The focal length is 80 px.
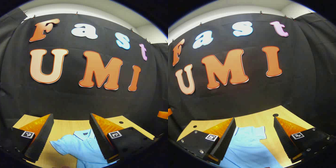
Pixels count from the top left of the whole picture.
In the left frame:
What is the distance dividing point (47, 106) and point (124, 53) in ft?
2.92

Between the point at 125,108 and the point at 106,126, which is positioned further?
the point at 125,108

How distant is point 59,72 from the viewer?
55.9cm

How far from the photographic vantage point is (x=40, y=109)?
0.57 m

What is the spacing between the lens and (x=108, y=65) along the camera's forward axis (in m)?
0.56

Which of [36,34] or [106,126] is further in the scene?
[36,34]

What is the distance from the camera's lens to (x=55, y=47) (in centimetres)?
53.0

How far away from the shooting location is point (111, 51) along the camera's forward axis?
56.1 cm

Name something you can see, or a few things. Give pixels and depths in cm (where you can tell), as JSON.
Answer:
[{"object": "wooden table", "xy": [62, 129], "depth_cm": 49.3}, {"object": "light blue polo shirt", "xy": [83, 147]}]

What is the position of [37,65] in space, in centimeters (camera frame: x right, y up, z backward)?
(-38.9, 19.0, -52.7)

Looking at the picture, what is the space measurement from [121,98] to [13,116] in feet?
3.43

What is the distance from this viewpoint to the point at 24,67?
1.664ft

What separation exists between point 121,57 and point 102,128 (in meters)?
0.67

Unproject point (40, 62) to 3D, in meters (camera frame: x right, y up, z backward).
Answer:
(-0.361, 0.214, -0.531)

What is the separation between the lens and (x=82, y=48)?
1.800 feet

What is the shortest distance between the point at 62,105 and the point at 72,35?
0.72 m

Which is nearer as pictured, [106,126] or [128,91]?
[106,126]

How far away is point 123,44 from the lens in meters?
0.55
